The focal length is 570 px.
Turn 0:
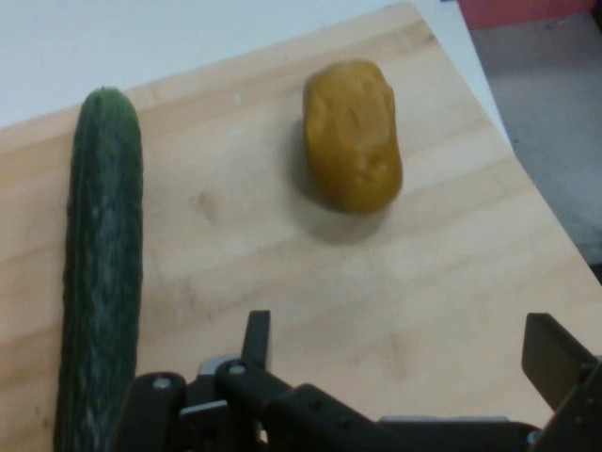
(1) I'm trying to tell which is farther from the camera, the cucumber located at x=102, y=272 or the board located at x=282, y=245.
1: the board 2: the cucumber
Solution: 1
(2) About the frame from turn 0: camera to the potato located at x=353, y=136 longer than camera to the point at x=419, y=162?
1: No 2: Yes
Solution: 1
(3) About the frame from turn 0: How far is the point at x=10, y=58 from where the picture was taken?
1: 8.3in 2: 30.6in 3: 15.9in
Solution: 3
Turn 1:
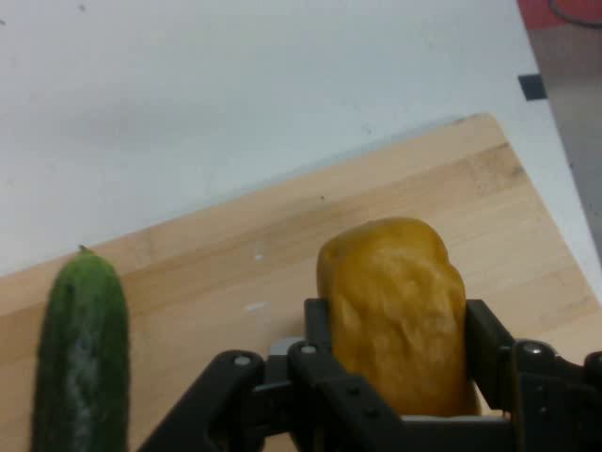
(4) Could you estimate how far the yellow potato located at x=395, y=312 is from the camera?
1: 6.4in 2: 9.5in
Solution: 1
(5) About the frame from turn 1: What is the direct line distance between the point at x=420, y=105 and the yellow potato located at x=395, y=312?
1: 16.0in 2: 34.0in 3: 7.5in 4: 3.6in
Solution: 3
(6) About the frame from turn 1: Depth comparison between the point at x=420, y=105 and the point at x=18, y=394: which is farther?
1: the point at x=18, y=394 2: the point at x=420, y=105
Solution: 2
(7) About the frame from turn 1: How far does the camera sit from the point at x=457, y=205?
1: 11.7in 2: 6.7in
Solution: 1
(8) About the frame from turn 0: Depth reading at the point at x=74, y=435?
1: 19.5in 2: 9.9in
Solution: 2
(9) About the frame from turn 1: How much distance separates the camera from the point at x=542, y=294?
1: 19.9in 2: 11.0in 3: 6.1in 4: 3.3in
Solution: 2
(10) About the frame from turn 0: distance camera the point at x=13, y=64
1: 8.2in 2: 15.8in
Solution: 2
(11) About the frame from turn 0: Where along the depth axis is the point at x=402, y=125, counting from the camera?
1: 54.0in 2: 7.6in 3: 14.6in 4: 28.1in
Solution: 3
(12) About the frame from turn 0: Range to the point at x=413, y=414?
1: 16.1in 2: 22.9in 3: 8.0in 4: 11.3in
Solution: 4
